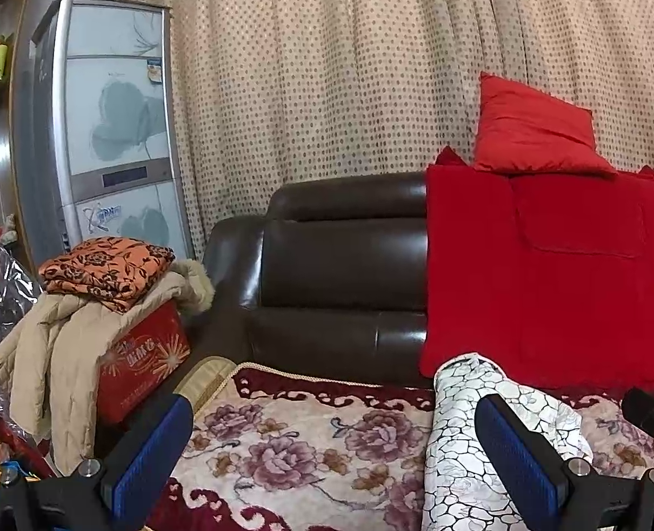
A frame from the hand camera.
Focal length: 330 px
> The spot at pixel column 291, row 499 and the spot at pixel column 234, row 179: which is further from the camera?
the spot at pixel column 234, row 179
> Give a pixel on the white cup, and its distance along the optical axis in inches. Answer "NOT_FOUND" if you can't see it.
NOT_FOUND
